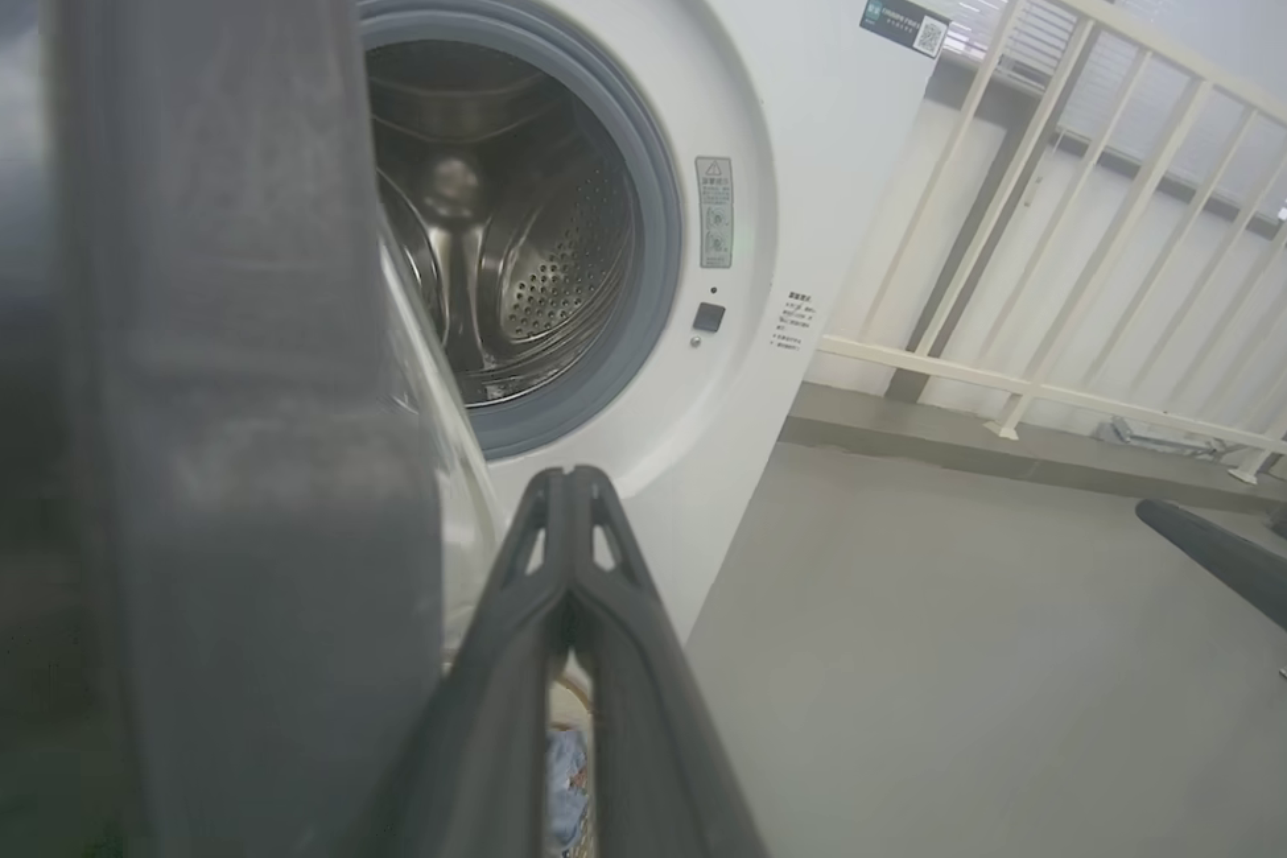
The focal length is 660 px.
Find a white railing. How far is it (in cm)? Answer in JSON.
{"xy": [1282, 374], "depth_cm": 179.6}
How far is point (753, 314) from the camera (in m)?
0.525
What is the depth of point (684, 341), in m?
0.533
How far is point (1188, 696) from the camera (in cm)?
103.9
